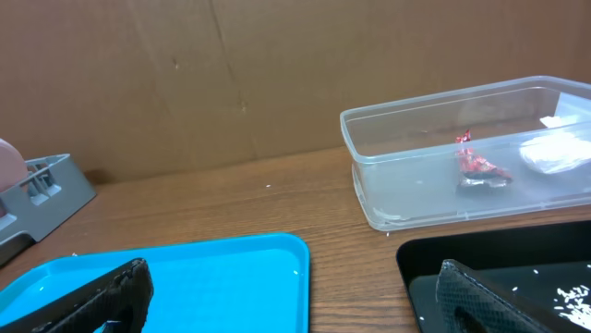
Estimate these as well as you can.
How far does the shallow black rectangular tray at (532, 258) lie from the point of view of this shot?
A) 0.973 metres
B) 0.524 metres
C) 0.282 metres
C
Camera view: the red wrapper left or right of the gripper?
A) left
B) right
B
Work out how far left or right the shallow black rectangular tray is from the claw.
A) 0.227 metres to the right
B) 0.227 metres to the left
A
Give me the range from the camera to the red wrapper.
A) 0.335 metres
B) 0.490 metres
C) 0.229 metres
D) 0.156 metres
A
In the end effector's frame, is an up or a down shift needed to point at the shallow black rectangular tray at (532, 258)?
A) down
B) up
A
